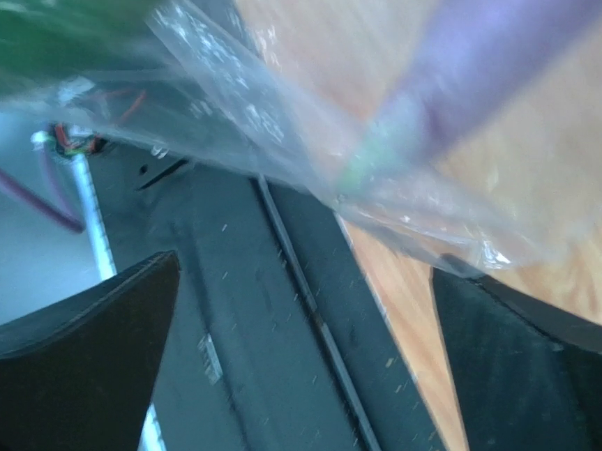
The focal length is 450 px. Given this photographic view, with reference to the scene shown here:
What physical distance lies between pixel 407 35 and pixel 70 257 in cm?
27.6

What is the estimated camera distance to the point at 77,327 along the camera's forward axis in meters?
0.089

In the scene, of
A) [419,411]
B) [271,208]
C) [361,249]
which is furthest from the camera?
[271,208]

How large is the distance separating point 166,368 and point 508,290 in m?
0.227

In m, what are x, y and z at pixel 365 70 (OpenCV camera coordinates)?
(0.037, -0.090, 0.256)

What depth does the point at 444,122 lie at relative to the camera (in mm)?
233

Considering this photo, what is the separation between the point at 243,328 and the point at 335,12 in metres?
0.198

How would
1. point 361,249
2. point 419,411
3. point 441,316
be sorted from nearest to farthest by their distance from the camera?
1. point 441,316
2. point 419,411
3. point 361,249

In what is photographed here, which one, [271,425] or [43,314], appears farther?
[271,425]

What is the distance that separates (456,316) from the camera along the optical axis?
0.126 metres

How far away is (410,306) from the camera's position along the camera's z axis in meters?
0.227

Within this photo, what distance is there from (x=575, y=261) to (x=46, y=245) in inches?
13.76

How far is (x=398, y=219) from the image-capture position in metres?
0.234

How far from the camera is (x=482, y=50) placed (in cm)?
23.0

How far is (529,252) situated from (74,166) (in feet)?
1.039

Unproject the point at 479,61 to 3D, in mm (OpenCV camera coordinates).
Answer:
(93, -85, 230)

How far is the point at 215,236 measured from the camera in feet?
0.922

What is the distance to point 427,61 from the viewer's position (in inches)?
9.49

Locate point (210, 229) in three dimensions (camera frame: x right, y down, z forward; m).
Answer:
(-0.057, 0.002, 0.283)

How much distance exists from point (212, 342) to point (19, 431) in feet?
0.658

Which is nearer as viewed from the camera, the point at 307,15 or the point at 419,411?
the point at 419,411

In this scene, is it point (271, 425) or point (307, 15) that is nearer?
point (271, 425)

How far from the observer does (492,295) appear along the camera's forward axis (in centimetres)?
10.5
